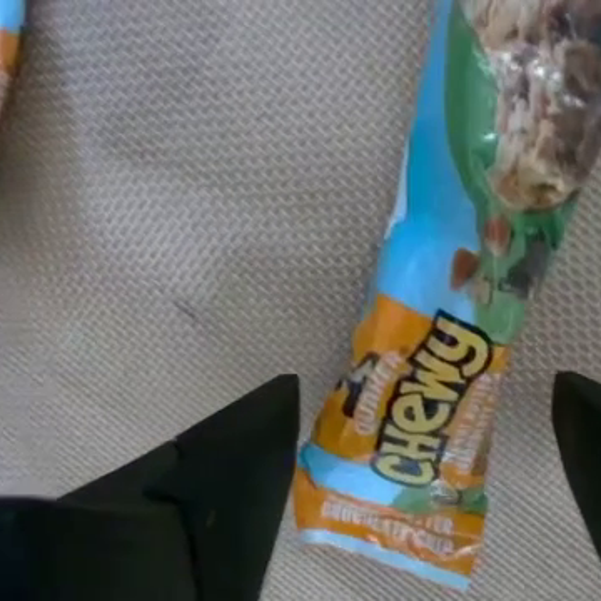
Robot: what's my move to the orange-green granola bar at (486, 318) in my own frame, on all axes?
0 inches to the right, 1 inch up, 0 inches back
